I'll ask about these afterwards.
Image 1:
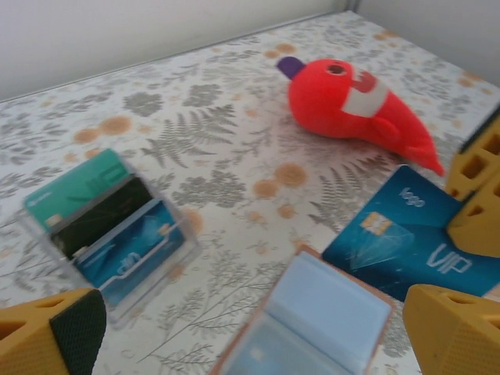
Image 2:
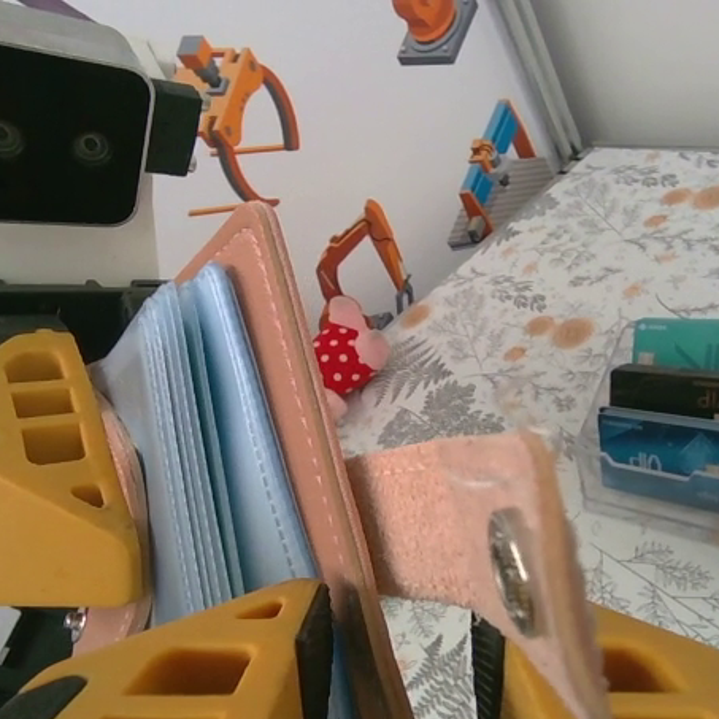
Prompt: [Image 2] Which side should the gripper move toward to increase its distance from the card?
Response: left

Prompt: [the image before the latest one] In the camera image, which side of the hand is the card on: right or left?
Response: left

